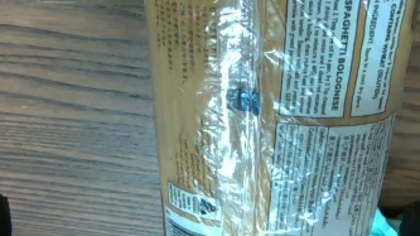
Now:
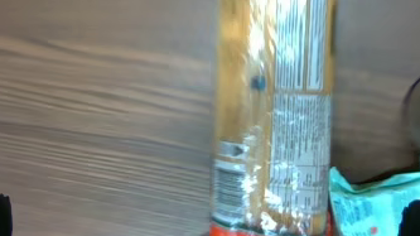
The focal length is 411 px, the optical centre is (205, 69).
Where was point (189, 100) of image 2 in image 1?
[111, 93]
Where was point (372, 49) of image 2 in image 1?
out of view
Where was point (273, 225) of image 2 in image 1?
out of view
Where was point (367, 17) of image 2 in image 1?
out of view
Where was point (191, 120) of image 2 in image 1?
[119, 124]
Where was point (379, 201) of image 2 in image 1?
out of view
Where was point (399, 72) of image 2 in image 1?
out of view
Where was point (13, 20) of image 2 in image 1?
out of view
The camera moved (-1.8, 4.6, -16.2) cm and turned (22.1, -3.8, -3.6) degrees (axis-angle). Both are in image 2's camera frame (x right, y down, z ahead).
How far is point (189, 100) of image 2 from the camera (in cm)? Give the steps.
Match in image 1: (111, 93)
Lens distortion: small
Corrected for the turn = (111, 93) rotated by (-22.1, 3.8, 3.6) degrees = (125, 257)
Disparity in y = 257 - 100 = 157 px
Pixels from centre = 257 - 69 = 188 px
Depth = (focal length * move down - pixels from centre * move ahead) / disparity = (411 * 4.6 - 188 * (-16.2)) / 157 = (1890.6 - (-3045.6)) / 157 = 4936.2 / 157 = 31.4 cm
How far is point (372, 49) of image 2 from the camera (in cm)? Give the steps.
Match in image 1: out of view, so can't triangulate
Depth ≈ 29.1 cm
